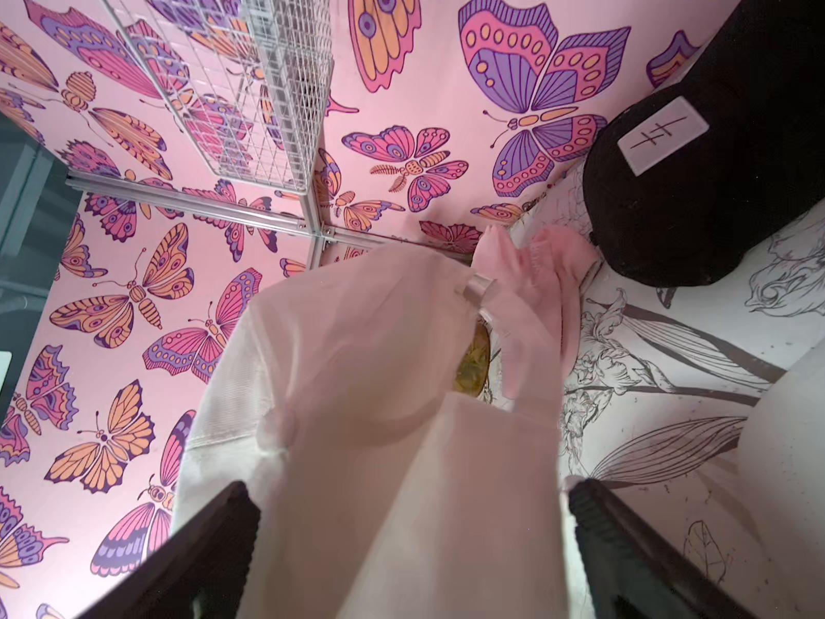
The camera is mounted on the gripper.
### Which direction, left or right, in the camera's frame, would you tell someone to slide the pink cap near (542, 284) so it sits level with the gripper side to side?
Left

### Scanning the image left to right, which of the pink cap near (542, 284) or the white-patched black cap near (702, 176) would the arm reach last?
The white-patched black cap

### At a constant speed, which of the pink cap near (542, 284) or the white-patched black cap near (702, 176) would the camera reach later if heading straight for it?
The pink cap

### If the white-patched black cap near (702, 176) and the pink cap near (542, 284) were lined up directly in front of the lens without changing how far each is from it, which would be at least partly hidden, the white-patched black cap near (702, 176) or the pink cap near (542, 284)?
The pink cap

